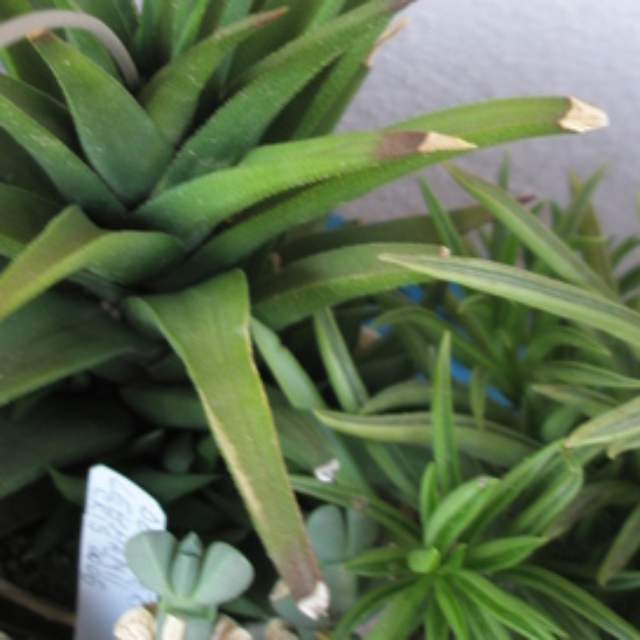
Going straight from point (244,186) to the green pointed leaf at pixel (380,172) covers 4 centimetres.
Depth comparison of the small succulent with paired leaves at pixel (186,629) and point (184,509): the farther is point (184,509).
The small succulent with paired leaves at pixel (186,629) lies at a distance from the plant tag in soil at pixel (109,568) of about 6 centimetres.
Of point (495,371) and point (244,186), nearest the camera position is point (244,186).
Measured from the camera, the green pointed leaf at pixel (380,172) is 47 centimetres away.
